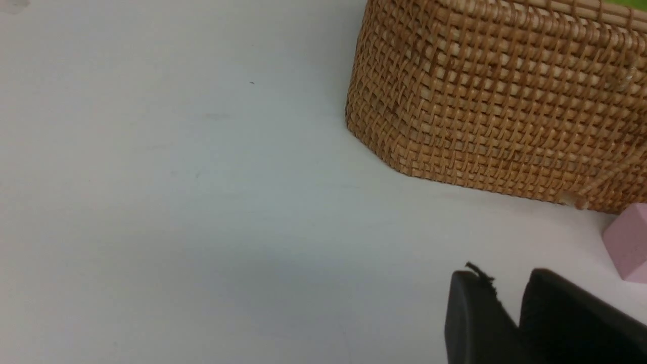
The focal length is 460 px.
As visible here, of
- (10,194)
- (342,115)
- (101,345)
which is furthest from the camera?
(342,115)

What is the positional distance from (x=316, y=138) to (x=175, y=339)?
16.5 centimetres

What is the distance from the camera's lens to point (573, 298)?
97 mm

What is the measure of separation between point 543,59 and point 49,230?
0.270 m

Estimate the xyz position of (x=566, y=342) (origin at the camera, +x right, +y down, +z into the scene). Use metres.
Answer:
(0.051, 0.033, 0.098)

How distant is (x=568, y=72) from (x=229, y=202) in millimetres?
200

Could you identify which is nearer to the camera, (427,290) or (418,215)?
(427,290)

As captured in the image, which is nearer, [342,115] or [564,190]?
[564,190]

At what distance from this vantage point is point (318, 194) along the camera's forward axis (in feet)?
0.924

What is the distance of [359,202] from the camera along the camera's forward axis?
28.2cm

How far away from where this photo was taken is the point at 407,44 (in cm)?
25.9

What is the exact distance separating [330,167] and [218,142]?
0.076 meters

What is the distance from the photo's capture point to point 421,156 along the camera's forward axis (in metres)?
0.293

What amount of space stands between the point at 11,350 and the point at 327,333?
0.442 feet

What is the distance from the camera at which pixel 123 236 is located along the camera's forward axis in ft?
0.779

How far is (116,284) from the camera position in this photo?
0.218 metres

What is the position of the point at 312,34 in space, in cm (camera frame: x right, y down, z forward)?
(-1.3, -14.2, 42.3)

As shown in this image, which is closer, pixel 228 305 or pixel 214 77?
pixel 228 305

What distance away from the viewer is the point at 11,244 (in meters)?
0.223

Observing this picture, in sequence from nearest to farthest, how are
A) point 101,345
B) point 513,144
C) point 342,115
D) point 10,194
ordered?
point 101,345 → point 10,194 → point 513,144 → point 342,115

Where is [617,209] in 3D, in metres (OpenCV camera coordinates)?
(0.195, 0.015, 0.308)

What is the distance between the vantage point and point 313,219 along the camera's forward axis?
267 millimetres

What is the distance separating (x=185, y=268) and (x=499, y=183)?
20.4 cm
